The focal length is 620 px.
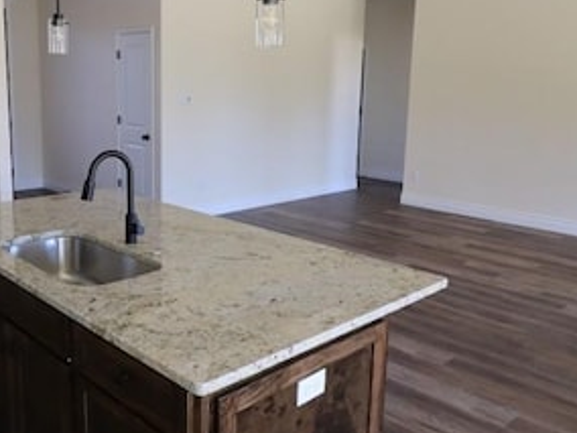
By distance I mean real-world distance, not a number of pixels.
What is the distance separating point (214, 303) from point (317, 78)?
6.18 m

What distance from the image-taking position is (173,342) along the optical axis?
1554mm

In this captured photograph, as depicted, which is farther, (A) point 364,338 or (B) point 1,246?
(B) point 1,246

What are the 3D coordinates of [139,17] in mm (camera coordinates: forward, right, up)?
(6006, -1525, 2028)

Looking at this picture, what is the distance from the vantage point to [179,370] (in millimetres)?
1412

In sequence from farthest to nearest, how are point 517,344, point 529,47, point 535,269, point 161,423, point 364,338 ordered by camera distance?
point 529,47, point 535,269, point 517,344, point 364,338, point 161,423

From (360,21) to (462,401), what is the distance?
19.6ft

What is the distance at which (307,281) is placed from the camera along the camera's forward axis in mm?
2053

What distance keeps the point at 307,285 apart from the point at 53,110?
6371mm

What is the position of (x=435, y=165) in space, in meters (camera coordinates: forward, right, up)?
(7.47, 1.65, 0.61)

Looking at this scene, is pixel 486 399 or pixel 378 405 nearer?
pixel 378 405

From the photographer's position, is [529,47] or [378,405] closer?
[378,405]

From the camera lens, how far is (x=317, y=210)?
283 inches

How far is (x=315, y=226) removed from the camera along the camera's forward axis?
6.44 metres

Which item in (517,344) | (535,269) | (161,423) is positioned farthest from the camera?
(535,269)

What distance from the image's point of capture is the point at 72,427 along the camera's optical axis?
1.93 meters

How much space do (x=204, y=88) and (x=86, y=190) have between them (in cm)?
393

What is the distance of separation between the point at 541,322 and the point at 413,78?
12.8ft

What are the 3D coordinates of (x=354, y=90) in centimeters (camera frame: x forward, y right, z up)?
(828, 83, 167)

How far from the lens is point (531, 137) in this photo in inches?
265

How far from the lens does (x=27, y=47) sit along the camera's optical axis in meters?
7.33

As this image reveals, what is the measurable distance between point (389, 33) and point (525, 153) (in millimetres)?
3226

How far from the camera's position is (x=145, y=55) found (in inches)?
237
